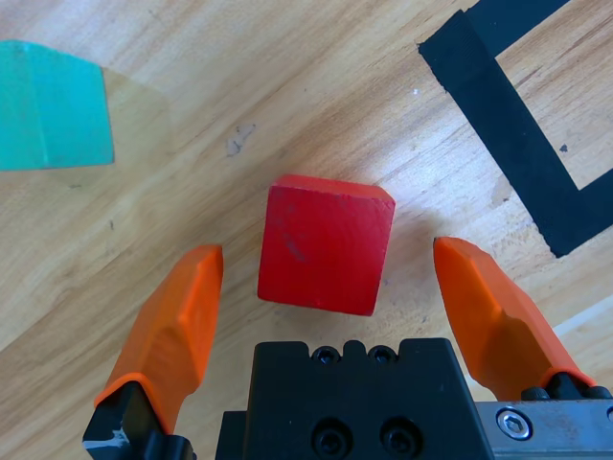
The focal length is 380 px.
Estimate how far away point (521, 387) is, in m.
0.09
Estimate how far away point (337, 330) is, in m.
0.17
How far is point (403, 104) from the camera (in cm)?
14.7
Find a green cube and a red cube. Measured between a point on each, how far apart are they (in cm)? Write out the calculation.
Green cube: pixel (51, 107), depth ≈ 12.6 cm
Red cube: pixel (326, 244), depth ≈ 12.1 cm
Offset across the image ≈ 10.3 cm
Depth offset = 12.6 - 12.1 = 0.5 cm
Total distance = √(offset across the image² + depth offset²) = √(10.3² + 0.5²) = 10.3 cm
